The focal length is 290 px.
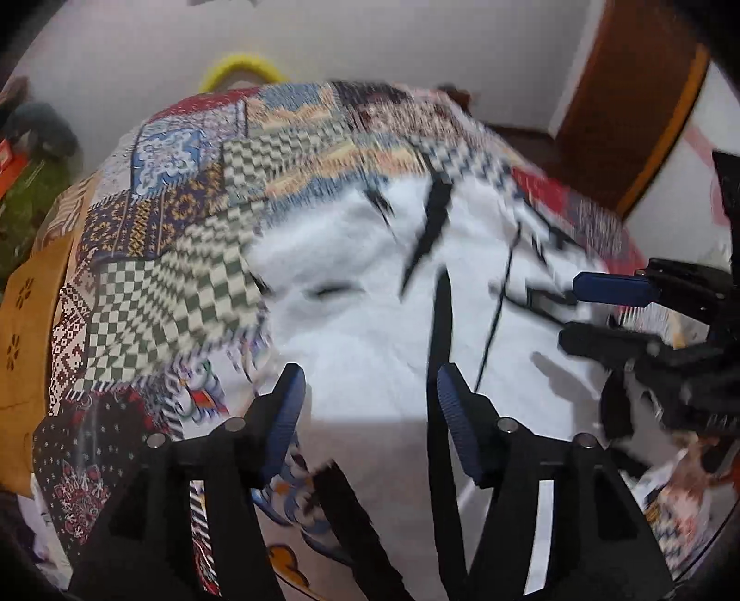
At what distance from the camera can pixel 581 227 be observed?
24.4 centimetres

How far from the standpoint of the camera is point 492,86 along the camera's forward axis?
1.260 m

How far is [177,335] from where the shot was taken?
19.5 centimetres

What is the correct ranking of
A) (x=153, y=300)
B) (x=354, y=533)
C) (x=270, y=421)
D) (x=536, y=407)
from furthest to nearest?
(x=153, y=300), (x=536, y=407), (x=354, y=533), (x=270, y=421)

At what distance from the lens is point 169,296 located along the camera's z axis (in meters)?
0.237

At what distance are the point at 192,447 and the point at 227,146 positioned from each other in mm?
412

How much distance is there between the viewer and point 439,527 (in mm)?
103

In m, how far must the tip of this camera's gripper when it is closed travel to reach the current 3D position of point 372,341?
0.029

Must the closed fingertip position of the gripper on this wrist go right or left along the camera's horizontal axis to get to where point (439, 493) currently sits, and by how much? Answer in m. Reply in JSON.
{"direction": "right", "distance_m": 0.034}

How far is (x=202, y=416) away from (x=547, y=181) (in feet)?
1.341

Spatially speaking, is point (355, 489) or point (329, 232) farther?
point (329, 232)

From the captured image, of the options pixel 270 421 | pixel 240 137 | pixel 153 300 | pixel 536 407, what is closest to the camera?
pixel 270 421

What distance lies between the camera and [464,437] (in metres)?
0.080

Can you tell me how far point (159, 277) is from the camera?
0.273 metres

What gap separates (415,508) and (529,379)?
95 mm

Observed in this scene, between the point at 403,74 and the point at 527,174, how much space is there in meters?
1.280

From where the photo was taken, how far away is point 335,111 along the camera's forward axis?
42.9cm

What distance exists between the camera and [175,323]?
19.9 centimetres

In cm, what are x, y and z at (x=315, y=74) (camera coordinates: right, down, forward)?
(-25.1, -100.8, 97.1)

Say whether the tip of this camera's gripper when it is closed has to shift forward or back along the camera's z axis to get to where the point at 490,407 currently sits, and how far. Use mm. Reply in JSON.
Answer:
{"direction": "back", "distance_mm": 48}

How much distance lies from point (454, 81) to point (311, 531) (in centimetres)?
178.7

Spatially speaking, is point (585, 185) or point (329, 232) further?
point (585, 185)

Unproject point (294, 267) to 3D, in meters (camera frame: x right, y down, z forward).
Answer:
(-0.041, -0.016, 0.147)

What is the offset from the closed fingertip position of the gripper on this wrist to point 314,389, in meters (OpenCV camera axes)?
(-0.030, 0.013, 0.013)

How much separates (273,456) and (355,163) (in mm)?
297

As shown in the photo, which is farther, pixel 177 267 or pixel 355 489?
pixel 177 267

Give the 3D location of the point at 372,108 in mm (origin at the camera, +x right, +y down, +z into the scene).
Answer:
(3, -352, 443)
